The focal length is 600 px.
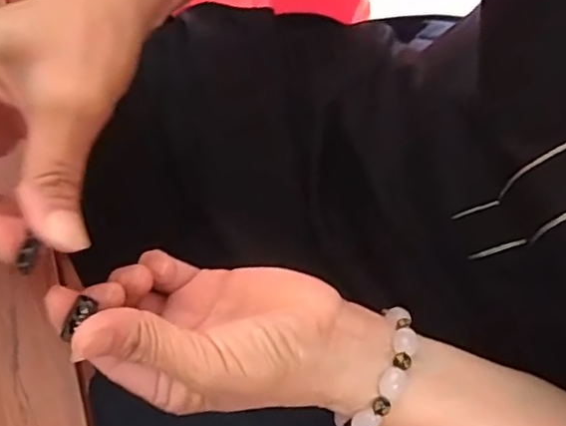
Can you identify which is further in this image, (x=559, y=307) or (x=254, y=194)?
(x=254, y=194)

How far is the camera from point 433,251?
1.177 ft

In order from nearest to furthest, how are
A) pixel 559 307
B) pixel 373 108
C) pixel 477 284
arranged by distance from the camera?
pixel 559 307 < pixel 477 284 < pixel 373 108

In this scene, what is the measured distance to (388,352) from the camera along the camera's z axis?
10.39 inches

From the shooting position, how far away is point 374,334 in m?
0.268

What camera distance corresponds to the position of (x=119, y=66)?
9.38 inches

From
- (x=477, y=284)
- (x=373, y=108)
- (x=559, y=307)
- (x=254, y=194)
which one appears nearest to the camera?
(x=559, y=307)

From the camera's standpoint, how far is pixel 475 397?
0.874ft

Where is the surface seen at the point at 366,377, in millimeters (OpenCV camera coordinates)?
(36, 72, 257)

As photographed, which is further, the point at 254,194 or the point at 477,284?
the point at 254,194

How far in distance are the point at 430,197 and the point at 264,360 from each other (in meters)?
0.167

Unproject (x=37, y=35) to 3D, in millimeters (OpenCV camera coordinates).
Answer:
(-92, -65, 222)

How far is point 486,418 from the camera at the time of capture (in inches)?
10.33

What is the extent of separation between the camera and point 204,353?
232 mm

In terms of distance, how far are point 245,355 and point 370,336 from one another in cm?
6.2

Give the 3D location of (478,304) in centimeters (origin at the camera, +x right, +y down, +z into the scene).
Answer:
(10.3, 5.0, 32.4)

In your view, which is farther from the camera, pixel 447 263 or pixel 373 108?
pixel 373 108

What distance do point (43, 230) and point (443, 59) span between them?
27.9 centimetres

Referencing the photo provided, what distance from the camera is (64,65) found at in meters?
0.221

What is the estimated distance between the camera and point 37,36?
0.728 ft

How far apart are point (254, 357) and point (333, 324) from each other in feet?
0.134

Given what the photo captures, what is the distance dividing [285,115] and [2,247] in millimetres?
327

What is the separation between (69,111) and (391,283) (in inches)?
10.49
